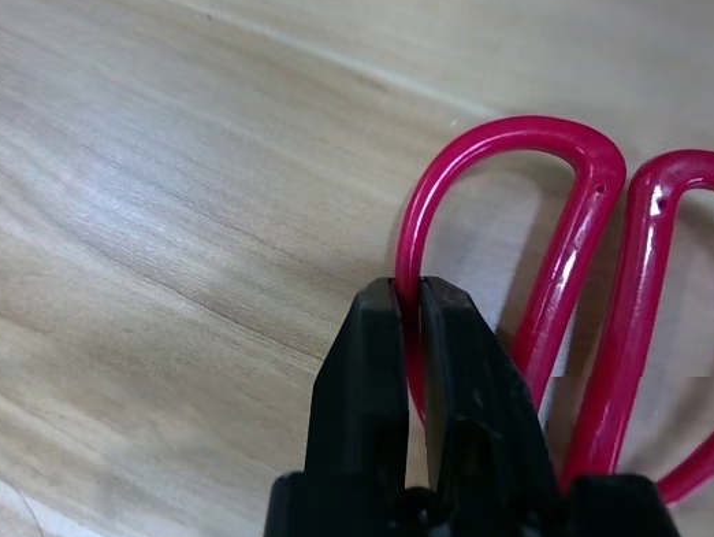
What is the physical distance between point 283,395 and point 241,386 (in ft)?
0.036

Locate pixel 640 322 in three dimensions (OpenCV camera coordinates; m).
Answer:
(0.059, 0.011, 0.110)

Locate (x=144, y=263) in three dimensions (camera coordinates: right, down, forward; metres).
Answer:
(-0.057, -0.001, 0.145)

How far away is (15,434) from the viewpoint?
0.139 meters

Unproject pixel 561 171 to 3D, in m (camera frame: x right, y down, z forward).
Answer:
(0.053, -0.025, 0.139)

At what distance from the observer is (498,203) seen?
5.52 inches

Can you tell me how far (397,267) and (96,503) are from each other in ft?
0.310

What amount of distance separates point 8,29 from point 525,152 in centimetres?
15.6

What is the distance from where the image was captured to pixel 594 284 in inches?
5.25

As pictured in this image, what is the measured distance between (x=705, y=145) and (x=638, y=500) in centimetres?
11.3

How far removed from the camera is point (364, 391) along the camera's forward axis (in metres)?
0.082

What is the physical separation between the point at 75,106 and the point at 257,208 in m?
0.063

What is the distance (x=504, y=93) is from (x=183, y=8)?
0.317ft

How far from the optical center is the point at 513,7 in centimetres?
15.0

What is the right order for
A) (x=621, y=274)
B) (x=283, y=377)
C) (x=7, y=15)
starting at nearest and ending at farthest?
(x=621, y=274) → (x=283, y=377) → (x=7, y=15)

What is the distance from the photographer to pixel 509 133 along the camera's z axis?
0.399ft

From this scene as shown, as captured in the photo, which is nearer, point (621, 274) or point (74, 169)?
point (621, 274)

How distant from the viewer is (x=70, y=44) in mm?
160

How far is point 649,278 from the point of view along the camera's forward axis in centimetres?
11.1

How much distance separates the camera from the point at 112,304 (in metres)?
0.144

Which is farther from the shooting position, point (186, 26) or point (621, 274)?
point (186, 26)

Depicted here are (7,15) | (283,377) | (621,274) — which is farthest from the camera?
(7,15)
